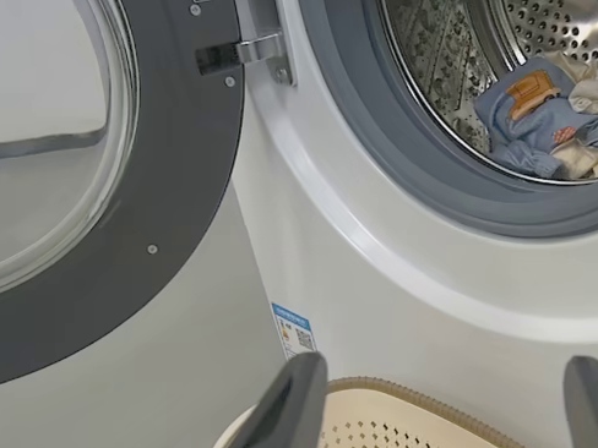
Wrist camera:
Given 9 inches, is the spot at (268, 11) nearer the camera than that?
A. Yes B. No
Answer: B
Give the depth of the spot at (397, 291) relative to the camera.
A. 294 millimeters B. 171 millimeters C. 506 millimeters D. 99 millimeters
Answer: C
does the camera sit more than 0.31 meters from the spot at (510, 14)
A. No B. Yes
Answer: B
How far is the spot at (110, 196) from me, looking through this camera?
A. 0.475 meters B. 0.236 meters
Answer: A
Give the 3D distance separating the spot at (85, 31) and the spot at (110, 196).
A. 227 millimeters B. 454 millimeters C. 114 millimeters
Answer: C
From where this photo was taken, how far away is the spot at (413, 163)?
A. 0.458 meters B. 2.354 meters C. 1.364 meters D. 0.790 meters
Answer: A
